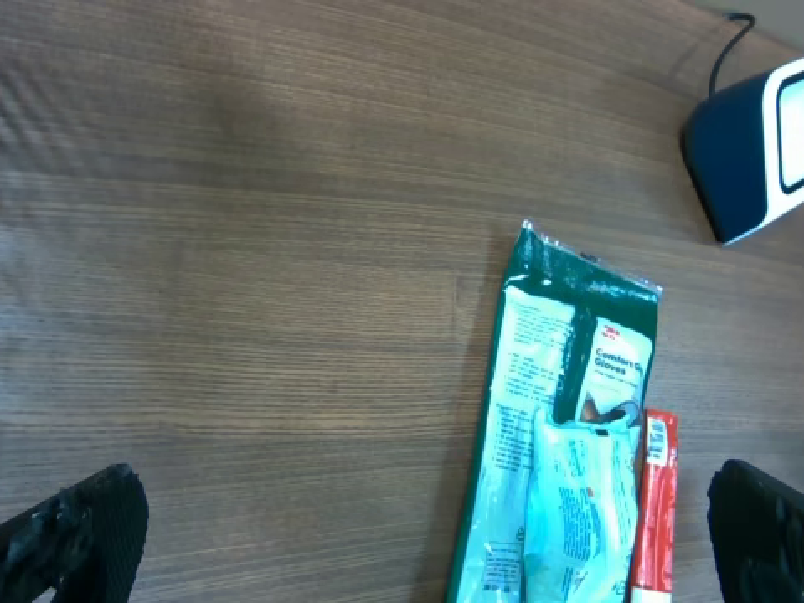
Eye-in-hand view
Prompt: Give me the side offset to the green packet, measured from the fingertips.
Options: left by 102 mm | right by 102 mm
Response: right by 102 mm

Prompt: How far must you still advance to be level with the green packet?
Options: 125 mm | 261 mm
Response: 261 mm

